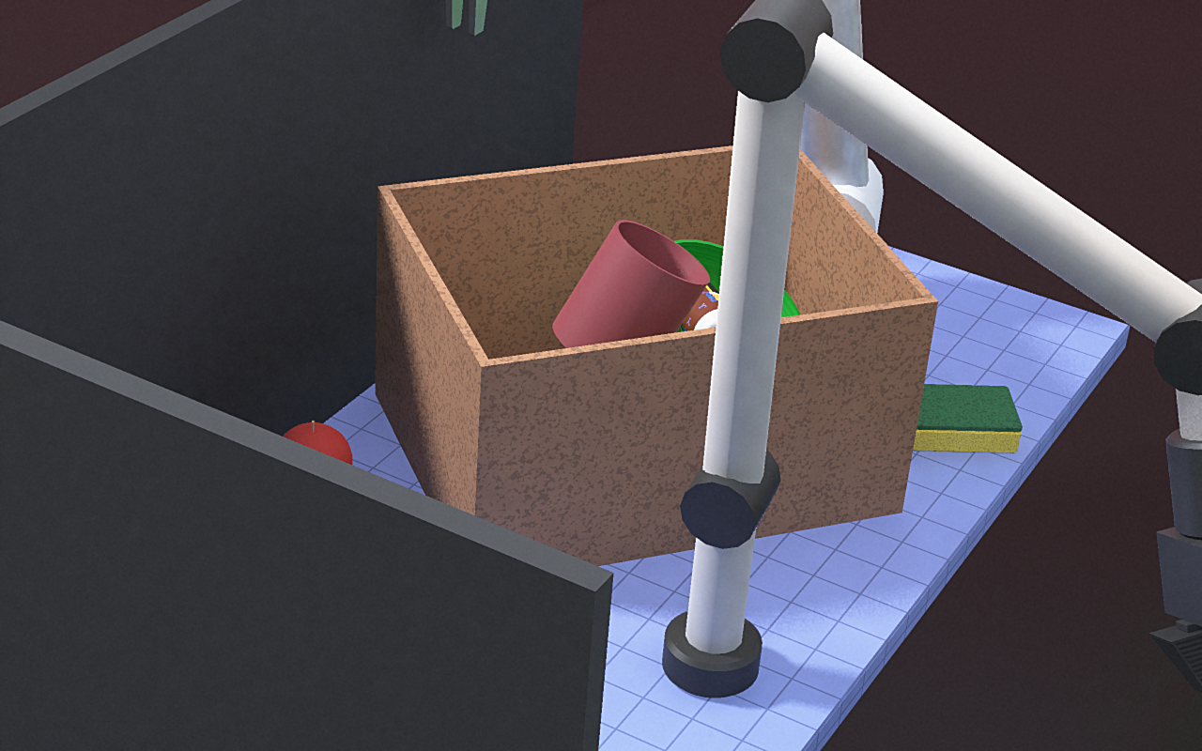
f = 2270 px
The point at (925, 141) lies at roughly 5 feet from the camera.
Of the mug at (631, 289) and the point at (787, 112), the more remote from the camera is the mug at (631, 289).
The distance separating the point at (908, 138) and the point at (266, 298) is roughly 3 feet.
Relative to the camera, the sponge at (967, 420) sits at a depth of 7 feet.
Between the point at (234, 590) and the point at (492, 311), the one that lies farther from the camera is the point at (492, 311).
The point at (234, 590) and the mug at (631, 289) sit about 2 feet from each other.
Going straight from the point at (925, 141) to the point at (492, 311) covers 2 feet.
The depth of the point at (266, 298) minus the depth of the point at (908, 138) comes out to 2 feet.
